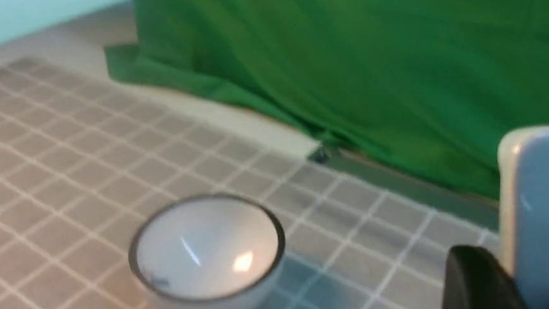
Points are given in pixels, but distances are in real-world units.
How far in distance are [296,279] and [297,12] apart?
286 mm

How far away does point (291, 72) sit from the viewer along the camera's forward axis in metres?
0.64

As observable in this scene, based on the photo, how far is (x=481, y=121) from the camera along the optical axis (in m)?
0.52

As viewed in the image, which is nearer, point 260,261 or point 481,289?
point 481,289

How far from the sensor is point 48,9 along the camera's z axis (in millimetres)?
1018

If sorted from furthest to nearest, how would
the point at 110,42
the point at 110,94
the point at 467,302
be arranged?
the point at 110,42
the point at 110,94
the point at 467,302

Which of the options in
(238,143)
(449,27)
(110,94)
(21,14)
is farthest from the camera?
(21,14)

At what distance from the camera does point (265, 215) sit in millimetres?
450

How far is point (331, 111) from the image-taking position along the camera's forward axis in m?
0.62

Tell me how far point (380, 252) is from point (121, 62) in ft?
1.56

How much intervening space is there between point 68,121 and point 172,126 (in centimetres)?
12.5

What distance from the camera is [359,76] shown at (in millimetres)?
582

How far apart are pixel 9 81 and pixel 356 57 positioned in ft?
1.59

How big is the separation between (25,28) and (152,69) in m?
0.38

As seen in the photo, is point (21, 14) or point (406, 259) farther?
point (21, 14)

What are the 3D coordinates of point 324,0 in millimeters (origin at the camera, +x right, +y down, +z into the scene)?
(51, -156, 574)

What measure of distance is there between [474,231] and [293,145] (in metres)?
0.22

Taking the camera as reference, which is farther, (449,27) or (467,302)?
(449,27)

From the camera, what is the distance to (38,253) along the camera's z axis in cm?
50.2

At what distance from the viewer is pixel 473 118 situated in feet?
1.72

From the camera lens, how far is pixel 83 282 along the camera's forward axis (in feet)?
1.54

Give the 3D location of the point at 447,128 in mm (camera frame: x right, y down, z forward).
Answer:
(166, -25, 540)

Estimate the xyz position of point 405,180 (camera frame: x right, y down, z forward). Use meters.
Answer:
(0.133, 0.026, 0.574)
